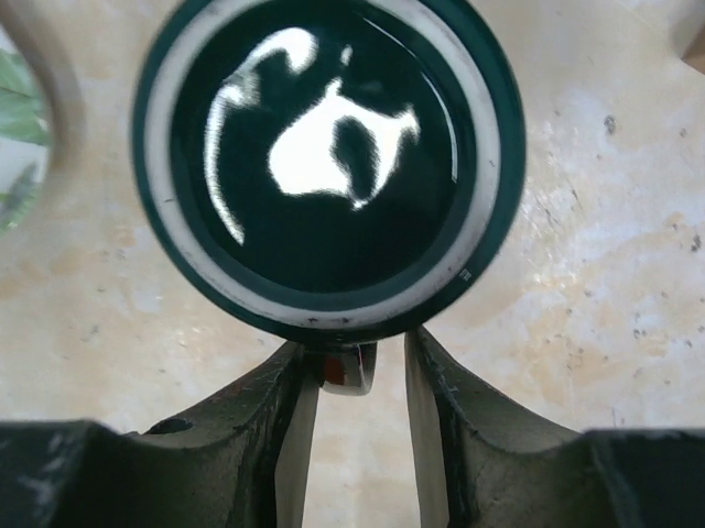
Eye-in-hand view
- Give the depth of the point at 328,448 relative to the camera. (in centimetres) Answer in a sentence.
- The camera is separated from the point at 328,448 by 21.5 centimetres.
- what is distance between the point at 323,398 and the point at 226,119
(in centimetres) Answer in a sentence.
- The direct distance between the point at 323,398 and the point at 226,119 works out to 13.9 centimetres.
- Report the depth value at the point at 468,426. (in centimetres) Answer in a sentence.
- The camera sees the point at 468,426 at a depth of 7.2 centimetres.
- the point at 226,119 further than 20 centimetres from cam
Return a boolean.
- False
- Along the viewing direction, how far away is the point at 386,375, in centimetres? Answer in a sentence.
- In this image, the depth of the point at 386,375 is roughly 20.1 centimetres.
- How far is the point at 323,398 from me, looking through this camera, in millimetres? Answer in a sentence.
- Measured from the camera, the point at 323,398 is 208 millimetres away.
